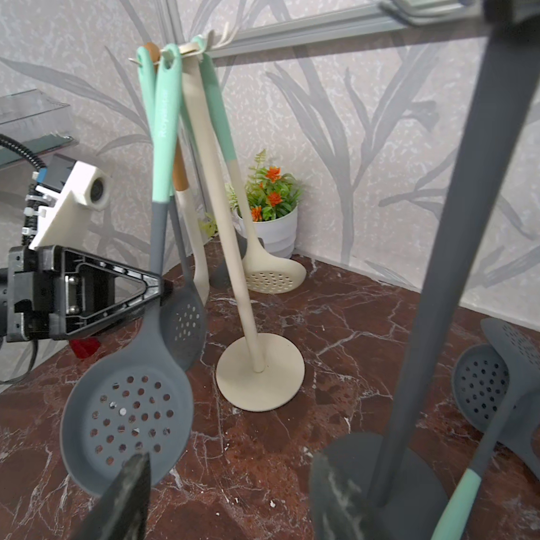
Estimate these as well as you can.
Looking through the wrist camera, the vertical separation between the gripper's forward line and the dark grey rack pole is 0.108 m up.
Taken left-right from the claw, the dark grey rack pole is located 0.098 m to the right.
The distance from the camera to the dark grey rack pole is 0.108 m.
